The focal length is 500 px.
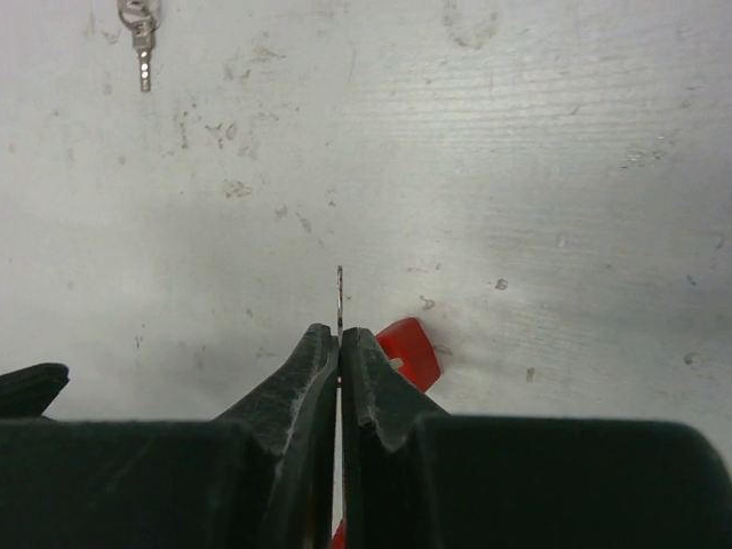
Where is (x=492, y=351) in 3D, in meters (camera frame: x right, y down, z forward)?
(0.059, 0.036, 0.234)

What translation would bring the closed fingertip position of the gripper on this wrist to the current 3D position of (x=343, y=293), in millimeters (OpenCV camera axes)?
(-4, -8, 116)

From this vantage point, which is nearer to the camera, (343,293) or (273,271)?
(343,293)

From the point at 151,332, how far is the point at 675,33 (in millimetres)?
339

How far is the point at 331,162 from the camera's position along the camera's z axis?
0.830 feet

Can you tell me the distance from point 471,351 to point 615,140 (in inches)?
4.32

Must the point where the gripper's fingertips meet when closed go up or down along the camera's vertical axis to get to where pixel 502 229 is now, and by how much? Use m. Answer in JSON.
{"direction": "up", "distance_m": 0.038}

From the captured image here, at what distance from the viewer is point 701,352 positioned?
194 millimetres

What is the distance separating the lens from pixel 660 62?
181 mm

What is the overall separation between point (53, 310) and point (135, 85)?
215 mm

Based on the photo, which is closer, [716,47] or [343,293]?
[716,47]

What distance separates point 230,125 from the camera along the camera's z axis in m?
0.279

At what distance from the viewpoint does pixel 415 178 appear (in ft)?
0.768

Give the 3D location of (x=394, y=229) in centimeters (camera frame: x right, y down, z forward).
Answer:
(1.4, -2.2, 24.4)

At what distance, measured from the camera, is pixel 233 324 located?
0.309m

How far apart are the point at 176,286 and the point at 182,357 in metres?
0.051

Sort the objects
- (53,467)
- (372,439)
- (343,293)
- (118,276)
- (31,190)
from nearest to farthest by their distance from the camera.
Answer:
(53,467), (372,439), (343,293), (118,276), (31,190)

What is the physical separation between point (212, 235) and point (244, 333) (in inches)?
2.52

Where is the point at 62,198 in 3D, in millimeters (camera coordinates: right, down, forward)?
(-232, -58, 368)

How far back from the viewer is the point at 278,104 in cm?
26.1

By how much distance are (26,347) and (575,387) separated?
1.508 feet

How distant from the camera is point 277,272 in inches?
11.20

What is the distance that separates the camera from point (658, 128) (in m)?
0.186

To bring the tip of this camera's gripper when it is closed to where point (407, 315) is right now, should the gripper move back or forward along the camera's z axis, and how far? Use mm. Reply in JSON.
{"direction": "forward", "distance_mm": 101}

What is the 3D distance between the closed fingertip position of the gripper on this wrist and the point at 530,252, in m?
0.108

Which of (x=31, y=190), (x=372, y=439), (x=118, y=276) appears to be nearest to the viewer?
(x=372, y=439)

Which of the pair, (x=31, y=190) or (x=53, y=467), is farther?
(x=31, y=190)
